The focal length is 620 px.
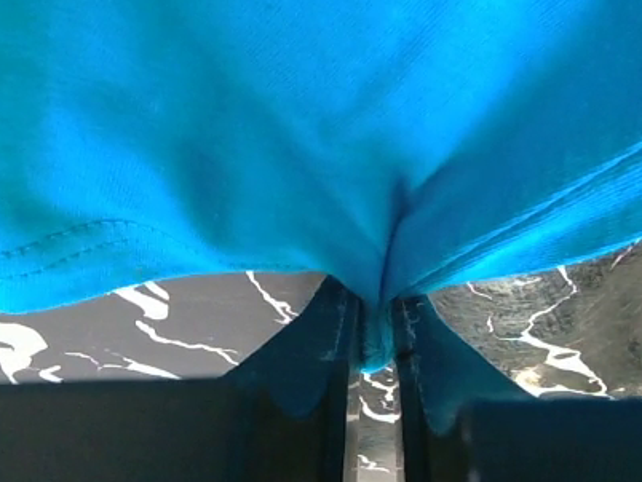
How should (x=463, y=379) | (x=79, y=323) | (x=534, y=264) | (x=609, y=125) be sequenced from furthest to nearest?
(x=79, y=323), (x=534, y=264), (x=609, y=125), (x=463, y=379)

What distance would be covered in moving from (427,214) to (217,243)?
0.042m

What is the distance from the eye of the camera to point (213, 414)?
0.042m

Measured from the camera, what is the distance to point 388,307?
133 mm

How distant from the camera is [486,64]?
102 mm

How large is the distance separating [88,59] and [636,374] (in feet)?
0.603

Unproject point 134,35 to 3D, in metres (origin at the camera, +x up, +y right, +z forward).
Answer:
(0.033, -0.029, 0.100)

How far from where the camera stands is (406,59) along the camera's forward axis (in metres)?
0.101

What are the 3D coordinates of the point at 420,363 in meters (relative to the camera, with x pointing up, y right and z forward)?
(-0.017, 0.014, 0.087)

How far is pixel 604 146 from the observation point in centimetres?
10.2

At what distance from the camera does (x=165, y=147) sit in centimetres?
11.5

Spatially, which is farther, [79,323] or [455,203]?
[79,323]

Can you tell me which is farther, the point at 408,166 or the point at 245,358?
the point at 408,166

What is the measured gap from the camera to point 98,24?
0.098 m

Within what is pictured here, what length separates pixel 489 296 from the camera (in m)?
0.160

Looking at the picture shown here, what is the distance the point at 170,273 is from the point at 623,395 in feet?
0.534

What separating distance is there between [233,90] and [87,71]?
23 millimetres

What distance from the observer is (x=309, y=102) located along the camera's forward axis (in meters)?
0.109

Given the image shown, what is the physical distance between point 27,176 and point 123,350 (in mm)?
84

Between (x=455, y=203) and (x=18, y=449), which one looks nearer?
(x=18, y=449)

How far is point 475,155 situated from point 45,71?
75 millimetres

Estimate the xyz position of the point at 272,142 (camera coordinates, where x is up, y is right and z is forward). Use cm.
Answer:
(1.8, -0.9, 11.7)

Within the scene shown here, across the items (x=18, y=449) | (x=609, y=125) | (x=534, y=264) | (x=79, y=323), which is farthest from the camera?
(x=79, y=323)
